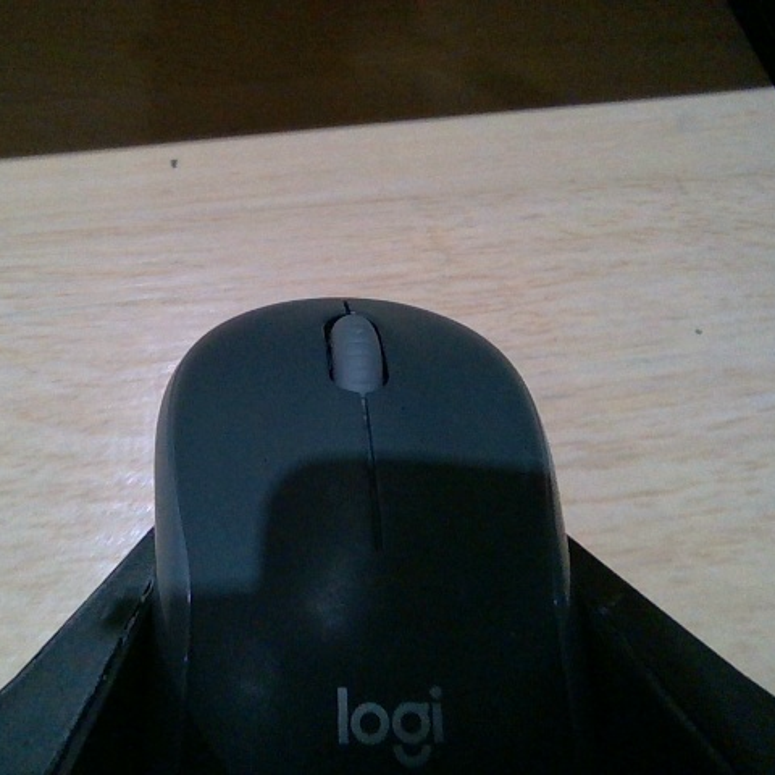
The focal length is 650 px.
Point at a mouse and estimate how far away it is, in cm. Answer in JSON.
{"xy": [364, 606], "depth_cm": 7.2}
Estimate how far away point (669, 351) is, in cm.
12.6
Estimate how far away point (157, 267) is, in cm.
13.3
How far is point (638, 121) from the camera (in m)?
0.152
